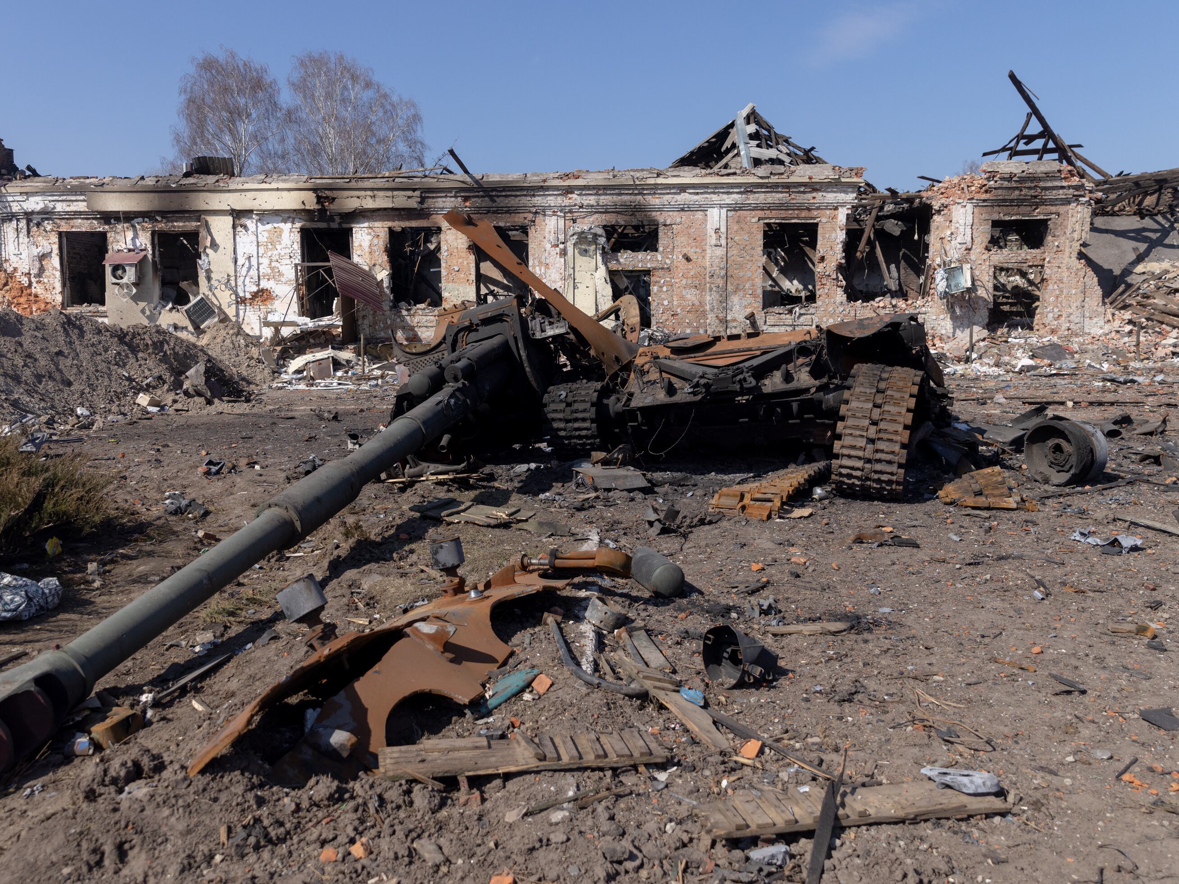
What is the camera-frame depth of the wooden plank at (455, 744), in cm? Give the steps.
Edges: (421, 746), (489, 743)
Physical size across the view ≈ 27.6 cm
Apparent size = √((489 - 421)² + (746 - 743)²) = 68 px
Focal length ≈ 830 px
Distance = focal length · physical size / apparent size = 830 · 27.6 / 68 = 336.9 cm
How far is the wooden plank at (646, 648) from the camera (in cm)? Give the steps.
Edges: (630, 625), (663, 669)
Physical size across the view ≈ 27.7 cm
Apparent size = √((663 - 630)² + (669 - 625)²) = 55 px
Distance = focal length · physical size / apparent size = 830 · 27.7 / 55 = 418.0 cm
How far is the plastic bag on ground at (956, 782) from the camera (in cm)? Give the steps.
Edges: (921, 773), (998, 780)
Physical size across the view ≈ 28.9 cm
Apparent size = √((998 - 921)² + (780 - 773)²) = 77 px
Distance = focal length · physical size / apparent size = 830 · 28.9 / 77 = 311.5 cm
